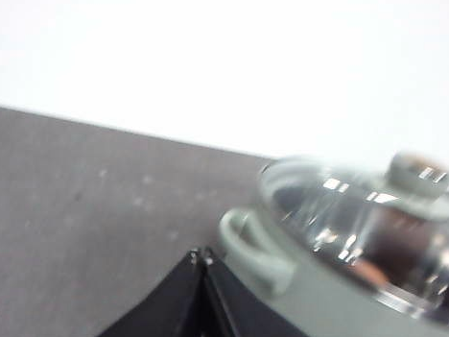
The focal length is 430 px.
Q: To tow the lid toward the nearer side edge of the picture, do you pull it left?
A: No.
Q: Would a person facing the camera need to reach to their left to get the round knob?
A: Yes.
Q: If the screen darkens row by row starting at the top, which of the lid or the round knob goes dark first?
A: The round knob.
